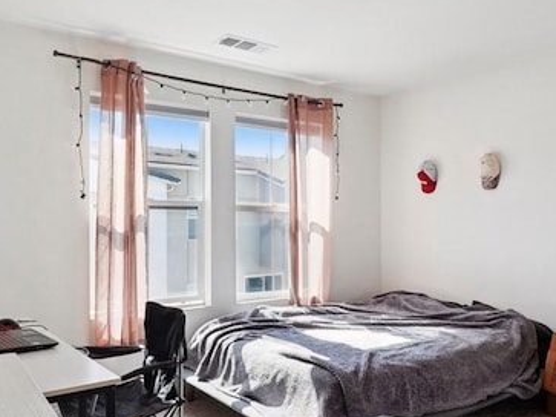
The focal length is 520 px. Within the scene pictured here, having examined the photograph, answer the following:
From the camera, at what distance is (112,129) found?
3589mm

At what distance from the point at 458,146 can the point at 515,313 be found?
1527mm

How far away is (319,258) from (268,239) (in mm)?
477

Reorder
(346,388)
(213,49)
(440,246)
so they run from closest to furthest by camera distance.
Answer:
(346,388), (213,49), (440,246)

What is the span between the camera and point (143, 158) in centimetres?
372

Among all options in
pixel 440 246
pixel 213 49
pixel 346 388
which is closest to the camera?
pixel 346 388

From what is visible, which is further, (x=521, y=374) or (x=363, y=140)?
(x=363, y=140)

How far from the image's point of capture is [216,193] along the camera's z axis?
4.19m

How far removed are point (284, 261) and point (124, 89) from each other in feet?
6.43

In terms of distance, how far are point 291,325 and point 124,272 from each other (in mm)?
1197

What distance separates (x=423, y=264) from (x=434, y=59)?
1.81 m

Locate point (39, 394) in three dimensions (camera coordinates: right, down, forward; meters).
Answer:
(-0.67, 0.52, 1.45)

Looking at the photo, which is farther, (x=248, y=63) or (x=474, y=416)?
(x=248, y=63)

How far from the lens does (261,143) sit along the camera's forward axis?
15.0ft

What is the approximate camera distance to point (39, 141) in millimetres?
3476

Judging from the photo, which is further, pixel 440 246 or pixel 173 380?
pixel 440 246

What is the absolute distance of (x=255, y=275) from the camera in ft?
14.8

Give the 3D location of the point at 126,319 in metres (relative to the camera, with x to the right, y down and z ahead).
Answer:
(-1.03, 0.76, 3.55)

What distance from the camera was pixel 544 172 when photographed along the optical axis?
384 cm

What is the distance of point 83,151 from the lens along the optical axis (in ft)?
11.9

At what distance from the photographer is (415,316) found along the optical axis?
154 inches

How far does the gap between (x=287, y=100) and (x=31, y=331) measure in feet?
9.20

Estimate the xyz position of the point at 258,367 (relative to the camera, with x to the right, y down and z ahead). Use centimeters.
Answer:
(-11, 88, 284)
